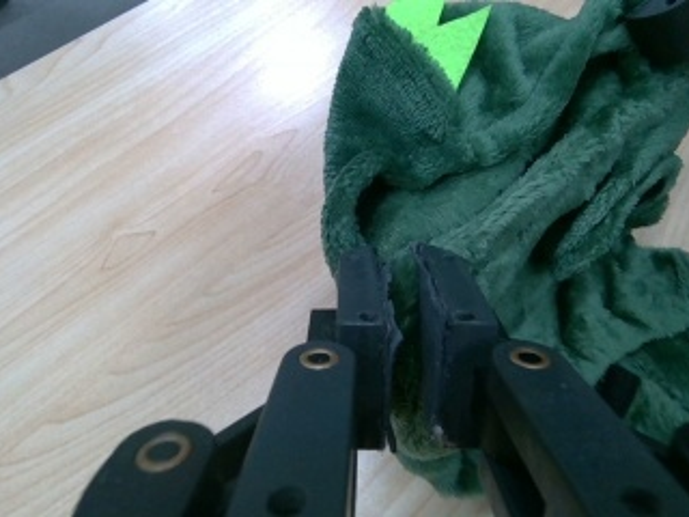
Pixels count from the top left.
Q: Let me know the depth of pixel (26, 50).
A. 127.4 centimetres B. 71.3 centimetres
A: A
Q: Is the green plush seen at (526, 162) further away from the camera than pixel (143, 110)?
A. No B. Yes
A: A
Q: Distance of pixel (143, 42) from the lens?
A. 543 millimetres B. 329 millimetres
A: B
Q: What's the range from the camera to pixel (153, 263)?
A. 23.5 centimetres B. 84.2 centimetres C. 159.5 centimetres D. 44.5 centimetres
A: A
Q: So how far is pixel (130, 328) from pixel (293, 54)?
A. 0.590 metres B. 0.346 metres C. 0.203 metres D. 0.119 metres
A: C
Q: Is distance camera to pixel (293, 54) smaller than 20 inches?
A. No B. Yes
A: B
